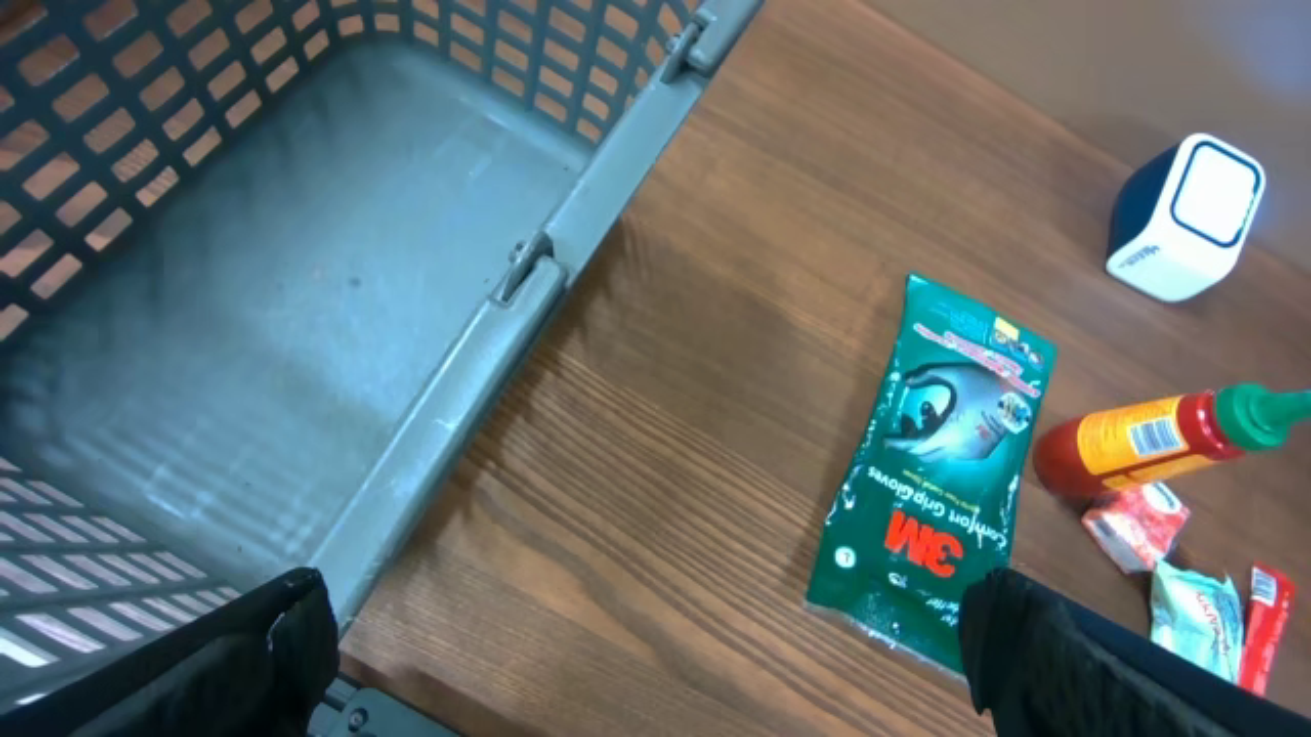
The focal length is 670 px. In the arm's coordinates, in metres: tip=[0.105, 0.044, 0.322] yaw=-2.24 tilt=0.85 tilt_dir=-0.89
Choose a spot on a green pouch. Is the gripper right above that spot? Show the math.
Green pouch: at (922, 514)
Where the gripper would land: (523, 619)
Offset right in the picture: about 0.273 m
Offset up in the picture: about 0.071 m
Picture right, in the arm's axes = (cos(yaw), sin(yaw)) = (cos(-2.24), sin(-2.24)) = (-0.620, -0.784)
Picture up, in the arm's axes = (-sin(yaw), cos(yaw)) = (0.784, -0.620)
Move = offset right * picture right + offset up * picture up = 0.273 * (-0.620, -0.784) + 0.071 * (0.784, -0.620) = (-0.114, -0.258) m
Target = tip + move = (0.105, 0.044) + (-0.114, -0.258) = (-0.009, -0.214) m
Distance to move = sqrt((-0.114)^2 + (-0.258)^2) = 0.282 m
Lined up (within 0.02 m)? 0.282 >= 0.02, so no
